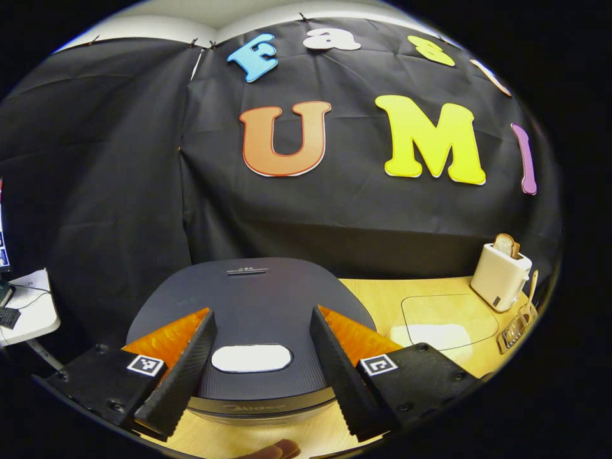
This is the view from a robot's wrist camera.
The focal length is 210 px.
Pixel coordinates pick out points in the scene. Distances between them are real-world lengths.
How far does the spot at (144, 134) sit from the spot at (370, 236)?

approx. 87.5 cm

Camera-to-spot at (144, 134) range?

approx. 48.6 cm

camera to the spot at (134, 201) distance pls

approx. 50.8 cm

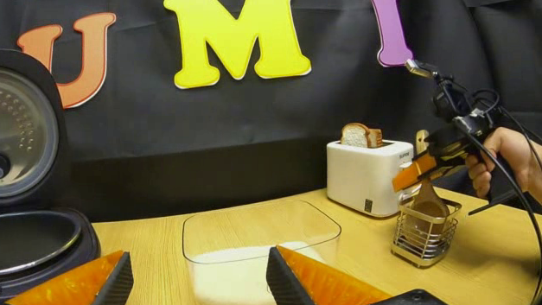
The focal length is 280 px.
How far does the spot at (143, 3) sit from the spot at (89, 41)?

approx. 18.4 cm

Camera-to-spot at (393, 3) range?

approx. 62.4 cm

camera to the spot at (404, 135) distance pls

approx. 71.0 cm

